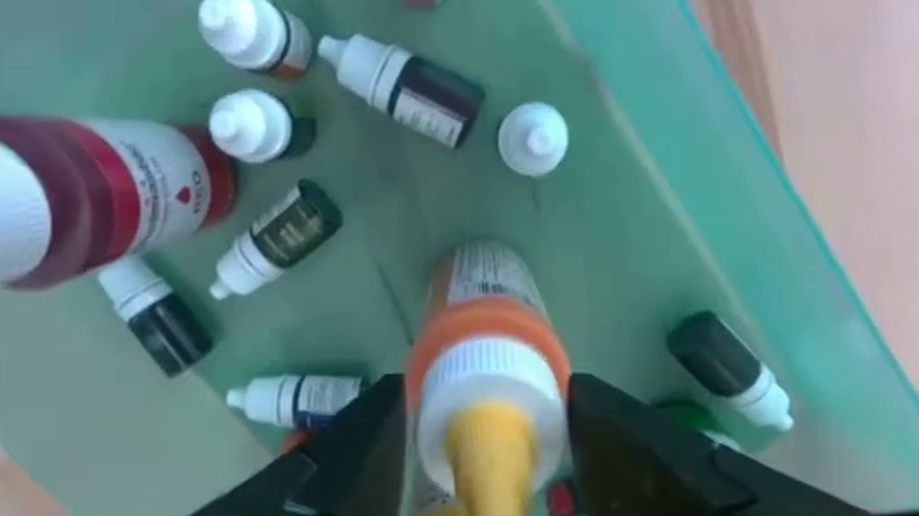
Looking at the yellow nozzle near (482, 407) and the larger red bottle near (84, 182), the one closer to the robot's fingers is the yellow nozzle.
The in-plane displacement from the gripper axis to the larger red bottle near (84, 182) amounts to 0.084 m to the left and 0.040 m up.
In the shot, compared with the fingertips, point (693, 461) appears lower.
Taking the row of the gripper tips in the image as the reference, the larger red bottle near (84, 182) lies above it.
